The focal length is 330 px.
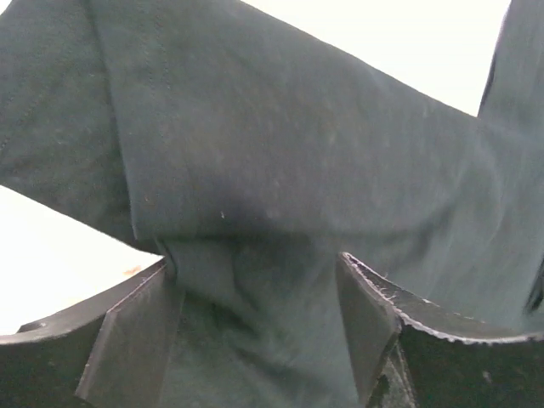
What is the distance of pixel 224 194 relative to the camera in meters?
0.14

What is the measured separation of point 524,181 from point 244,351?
0.22 m

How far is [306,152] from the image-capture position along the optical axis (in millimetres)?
158

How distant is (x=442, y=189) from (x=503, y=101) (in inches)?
2.90

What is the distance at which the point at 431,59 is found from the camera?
0.579 feet

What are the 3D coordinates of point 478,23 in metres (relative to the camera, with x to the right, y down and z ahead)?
(0.111, -0.101, 0.181)

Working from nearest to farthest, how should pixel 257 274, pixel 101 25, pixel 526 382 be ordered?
1. pixel 526 382
2. pixel 101 25
3. pixel 257 274

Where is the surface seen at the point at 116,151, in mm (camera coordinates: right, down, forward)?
(-65, -22, 133)

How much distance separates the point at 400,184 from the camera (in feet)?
0.61

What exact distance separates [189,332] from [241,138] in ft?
0.30

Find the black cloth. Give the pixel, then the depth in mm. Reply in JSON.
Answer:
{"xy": [280, 153], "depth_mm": 153}

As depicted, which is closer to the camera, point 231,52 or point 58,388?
point 58,388

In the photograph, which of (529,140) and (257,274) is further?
(529,140)

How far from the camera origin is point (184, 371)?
155 millimetres

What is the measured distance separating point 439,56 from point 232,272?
15.8 cm

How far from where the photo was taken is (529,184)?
8.98 inches

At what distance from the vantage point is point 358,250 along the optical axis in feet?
0.60

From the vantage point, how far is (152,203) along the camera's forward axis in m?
0.14
